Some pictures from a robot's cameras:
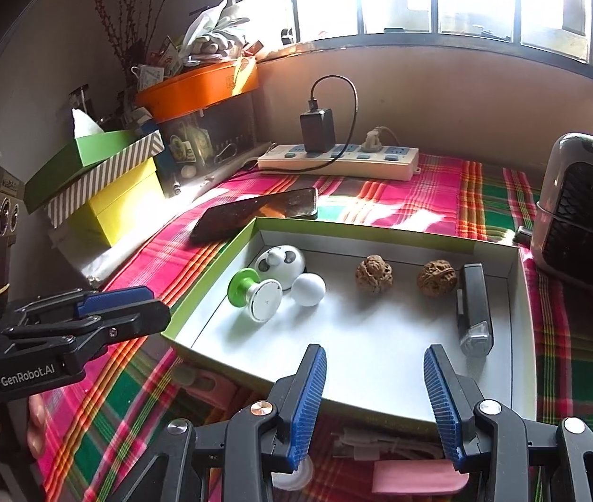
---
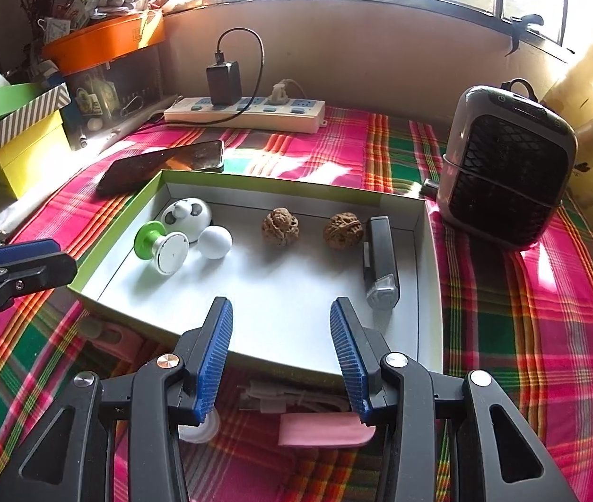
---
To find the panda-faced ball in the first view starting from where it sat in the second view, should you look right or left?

right

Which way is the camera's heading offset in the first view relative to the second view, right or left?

left

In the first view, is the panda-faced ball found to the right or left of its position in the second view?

right

